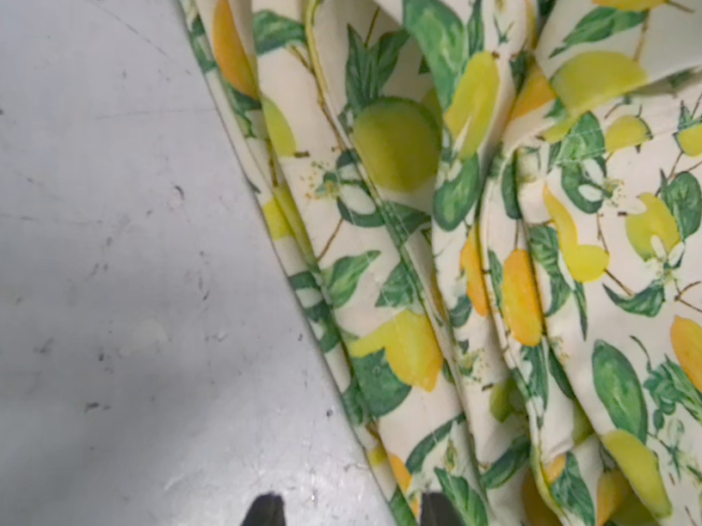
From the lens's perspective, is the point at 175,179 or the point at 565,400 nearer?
the point at 175,179

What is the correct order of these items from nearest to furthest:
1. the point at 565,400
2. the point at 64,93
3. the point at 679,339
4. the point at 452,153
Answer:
1. the point at 64,93
2. the point at 452,153
3. the point at 565,400
4. the point at 679,339

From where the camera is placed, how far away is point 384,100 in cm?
12.5

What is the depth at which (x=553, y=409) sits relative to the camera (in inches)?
5.99

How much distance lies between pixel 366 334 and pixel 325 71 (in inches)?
2.16

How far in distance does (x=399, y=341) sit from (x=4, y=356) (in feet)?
0.263

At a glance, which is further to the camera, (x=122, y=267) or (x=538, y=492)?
(x=538, y=492)

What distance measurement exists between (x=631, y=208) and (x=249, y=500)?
129 mm

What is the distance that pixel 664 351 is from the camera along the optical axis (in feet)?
0.585

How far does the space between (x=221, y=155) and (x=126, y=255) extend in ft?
0.088

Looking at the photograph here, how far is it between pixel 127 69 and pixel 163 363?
0.054 metres

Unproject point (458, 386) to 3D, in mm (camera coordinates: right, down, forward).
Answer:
(27, 28, 150)

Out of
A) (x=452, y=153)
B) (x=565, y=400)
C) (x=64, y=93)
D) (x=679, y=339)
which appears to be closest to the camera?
(x=64, y=93)

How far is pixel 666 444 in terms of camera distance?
0.169m

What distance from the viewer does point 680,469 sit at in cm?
17.0

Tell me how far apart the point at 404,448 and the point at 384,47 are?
86 millimetres

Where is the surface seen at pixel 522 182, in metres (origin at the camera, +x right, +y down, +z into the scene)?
(0.041, -0.019, 0.140)

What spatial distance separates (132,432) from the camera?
114mm

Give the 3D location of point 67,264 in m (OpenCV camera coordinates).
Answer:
(-0.051, 0.000, 0.104)

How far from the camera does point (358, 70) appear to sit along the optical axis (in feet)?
0.399

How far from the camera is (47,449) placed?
0.106 m

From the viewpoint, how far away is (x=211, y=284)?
12.0 centimetres

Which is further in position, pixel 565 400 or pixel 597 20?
pixel 565 400
